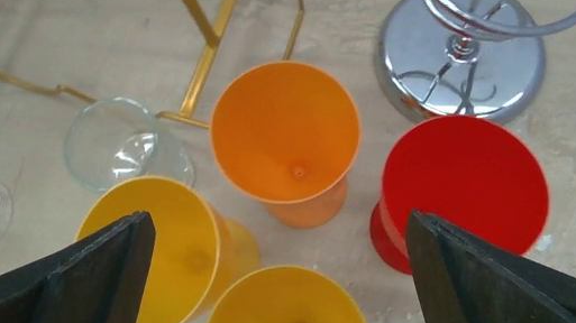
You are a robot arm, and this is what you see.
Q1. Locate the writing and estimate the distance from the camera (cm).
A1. No writing in this image.

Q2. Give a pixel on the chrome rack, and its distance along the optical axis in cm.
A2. (464,51), 41.8 cm

